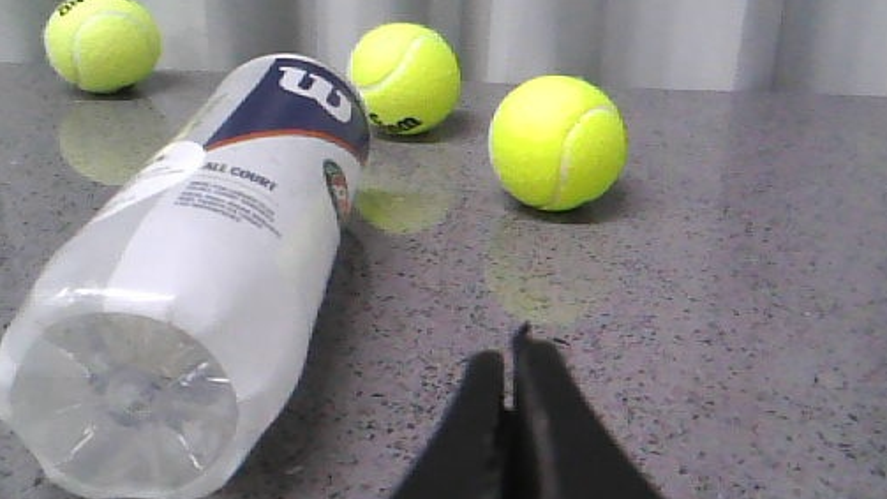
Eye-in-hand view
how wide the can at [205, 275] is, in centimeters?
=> 7 centimeters.
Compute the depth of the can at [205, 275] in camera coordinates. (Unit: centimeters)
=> 23 centimeters.
